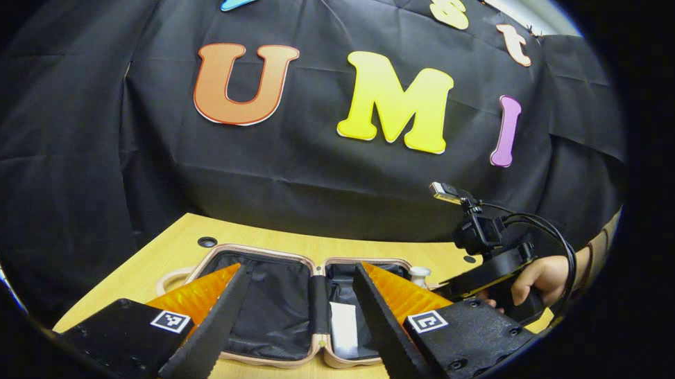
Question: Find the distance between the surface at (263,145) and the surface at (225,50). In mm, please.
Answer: 349 mm.

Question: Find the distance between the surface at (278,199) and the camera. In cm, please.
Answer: 58.2 cm.

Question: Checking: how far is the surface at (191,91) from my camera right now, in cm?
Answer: 45.7 cm.

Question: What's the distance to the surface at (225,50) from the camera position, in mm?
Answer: 445 mm.

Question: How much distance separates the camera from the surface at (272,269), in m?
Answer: 0.394 m.

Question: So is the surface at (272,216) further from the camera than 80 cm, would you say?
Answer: Nope.

